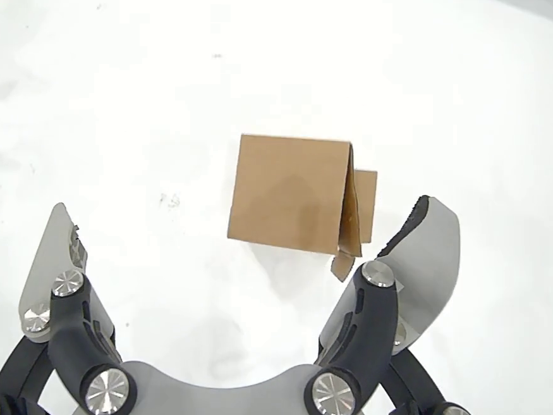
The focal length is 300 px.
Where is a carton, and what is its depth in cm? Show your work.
Pixel: (290, 191)
Opposite edges: (297, 249), (312, 138)
Size in pixels = sqrt((312 - 297)**2 + (249 - 138)**2) = 112 px
Real size ~ 7.9 cm
Depth = focal length * real size / size in pixels = 300 * 7.9 / 112 = 21.2 cm
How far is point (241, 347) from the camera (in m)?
0.29
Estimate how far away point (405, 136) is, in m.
0.28
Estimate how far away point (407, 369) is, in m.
0.08
